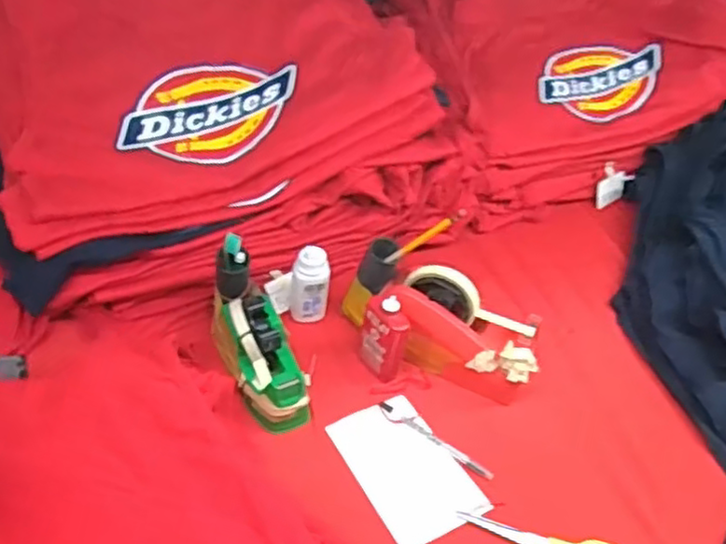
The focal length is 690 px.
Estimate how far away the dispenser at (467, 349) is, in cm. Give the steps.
Edge pixels: (393, 286), (526, 384)
True span ≈ 19.2 cm
Span in pixels = sqrt((526 - 393)^2 + (384 - 286)^2) = 165 px
Distance from the camera = focal length * true span / span in pixels = 690 * 19.2 / 165 = 80.3 cm
